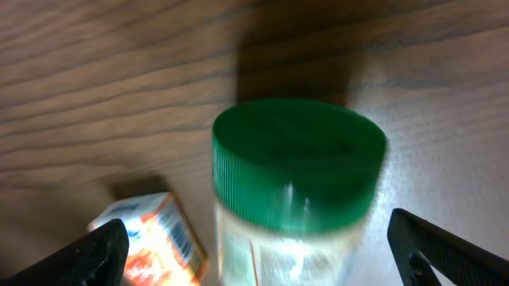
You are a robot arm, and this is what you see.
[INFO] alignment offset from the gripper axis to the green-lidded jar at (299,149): Right by 0.017 m; up by 0.031 m
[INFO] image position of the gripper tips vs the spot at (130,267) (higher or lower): Higher
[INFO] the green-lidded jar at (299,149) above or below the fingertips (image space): Above
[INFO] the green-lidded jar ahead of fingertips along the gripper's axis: 0.010 m
